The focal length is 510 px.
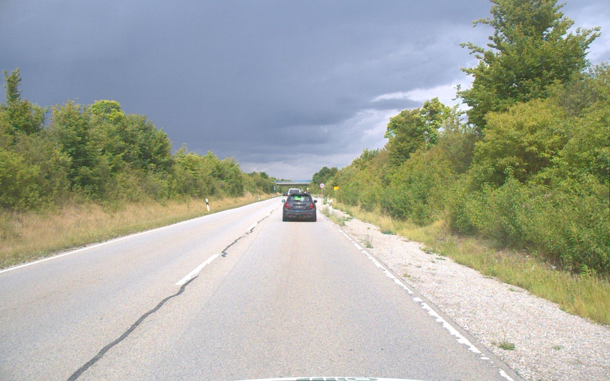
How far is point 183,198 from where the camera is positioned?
4775 cm

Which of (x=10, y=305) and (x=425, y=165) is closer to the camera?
(x=10, y=305)

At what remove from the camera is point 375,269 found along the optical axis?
33.5ft

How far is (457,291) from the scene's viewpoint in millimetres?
8297

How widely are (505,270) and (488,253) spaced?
2.32 metres

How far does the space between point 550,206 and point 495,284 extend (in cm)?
376

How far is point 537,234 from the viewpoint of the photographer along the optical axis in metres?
11.8

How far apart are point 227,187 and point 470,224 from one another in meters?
62.8

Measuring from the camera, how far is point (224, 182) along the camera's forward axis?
251ft

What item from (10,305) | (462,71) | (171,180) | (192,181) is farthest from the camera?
(192,181)

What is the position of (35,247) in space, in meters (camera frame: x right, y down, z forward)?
(-7.31, 1.54, 13.66)

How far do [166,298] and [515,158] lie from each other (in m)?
13.0

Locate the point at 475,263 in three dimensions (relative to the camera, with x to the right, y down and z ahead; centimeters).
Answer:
(401, 176, 1240)

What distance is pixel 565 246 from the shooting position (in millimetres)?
10202

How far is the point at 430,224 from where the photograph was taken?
69.4 ft

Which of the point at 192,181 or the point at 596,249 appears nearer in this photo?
the point at 596,249

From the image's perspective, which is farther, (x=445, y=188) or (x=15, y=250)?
(x=445, y=188)

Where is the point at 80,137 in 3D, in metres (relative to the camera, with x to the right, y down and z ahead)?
(-11.91, -2.45, 26.61)

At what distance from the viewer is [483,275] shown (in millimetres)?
11161

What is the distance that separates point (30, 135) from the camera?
2393 cm

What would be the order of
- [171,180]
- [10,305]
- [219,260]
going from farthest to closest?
[171,180] → [219,260] → [10,305]

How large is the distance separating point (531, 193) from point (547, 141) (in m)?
2.27

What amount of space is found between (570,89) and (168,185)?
105 feet
